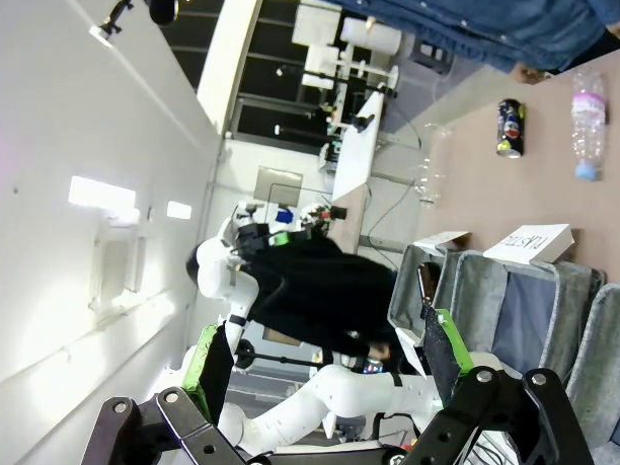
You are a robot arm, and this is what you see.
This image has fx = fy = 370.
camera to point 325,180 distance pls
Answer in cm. 552.5 centimetres
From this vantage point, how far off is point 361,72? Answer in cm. 484.7 centimetres
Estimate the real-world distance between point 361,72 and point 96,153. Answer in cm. 383.5 centimetres
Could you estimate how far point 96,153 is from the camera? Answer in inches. 85.8 inches
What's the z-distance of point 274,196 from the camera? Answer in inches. 214.4 inches
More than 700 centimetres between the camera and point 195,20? no
